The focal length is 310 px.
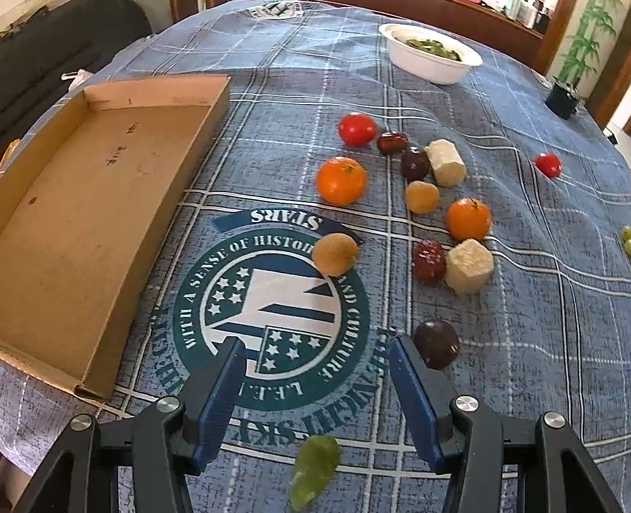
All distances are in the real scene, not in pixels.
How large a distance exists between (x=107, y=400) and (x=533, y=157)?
0.469 m

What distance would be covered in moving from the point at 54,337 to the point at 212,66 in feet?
1.224

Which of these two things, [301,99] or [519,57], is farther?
[519,57]

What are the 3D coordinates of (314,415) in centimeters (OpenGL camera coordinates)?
(-0.1, -8.5, -15.3)

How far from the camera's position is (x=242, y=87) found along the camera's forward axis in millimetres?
325

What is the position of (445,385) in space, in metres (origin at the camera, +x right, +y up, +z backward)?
(0.039, -0.039, -0.083)

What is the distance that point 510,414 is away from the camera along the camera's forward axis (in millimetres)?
148

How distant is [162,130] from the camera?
26.8cm

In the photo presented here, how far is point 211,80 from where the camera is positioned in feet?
0.898

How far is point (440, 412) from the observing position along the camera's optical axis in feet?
0.236

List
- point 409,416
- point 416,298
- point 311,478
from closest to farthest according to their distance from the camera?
point 409,416, point 311,478, point 416,298

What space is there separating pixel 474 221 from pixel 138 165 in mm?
279

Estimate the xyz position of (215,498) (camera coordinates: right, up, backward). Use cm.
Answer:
(-5.1, -12.2, -11.8)

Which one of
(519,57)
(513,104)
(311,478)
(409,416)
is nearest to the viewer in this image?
(409,416)

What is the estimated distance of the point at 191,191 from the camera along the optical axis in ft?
0.758

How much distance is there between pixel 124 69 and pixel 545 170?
56.8 centimetres

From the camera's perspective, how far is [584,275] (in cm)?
21.4

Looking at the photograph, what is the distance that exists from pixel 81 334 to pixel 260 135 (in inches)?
8.79

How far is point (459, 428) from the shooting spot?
0.224 ft

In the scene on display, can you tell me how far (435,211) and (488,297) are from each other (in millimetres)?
82

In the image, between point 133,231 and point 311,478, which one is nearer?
point 311,478

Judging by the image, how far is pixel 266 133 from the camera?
0.276 meters
